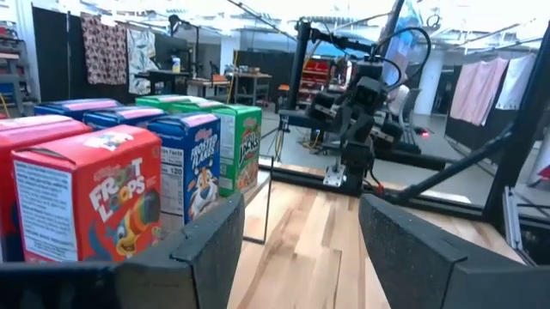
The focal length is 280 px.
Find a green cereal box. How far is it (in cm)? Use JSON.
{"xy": [239, 117], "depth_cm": 35.5}
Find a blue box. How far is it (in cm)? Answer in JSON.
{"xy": [134, 116], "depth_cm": 27.0}
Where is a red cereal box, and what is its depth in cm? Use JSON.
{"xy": [88, 174], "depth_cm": 14.6}
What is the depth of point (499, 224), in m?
0.692
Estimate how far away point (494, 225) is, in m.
0.704
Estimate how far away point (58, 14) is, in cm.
454.9
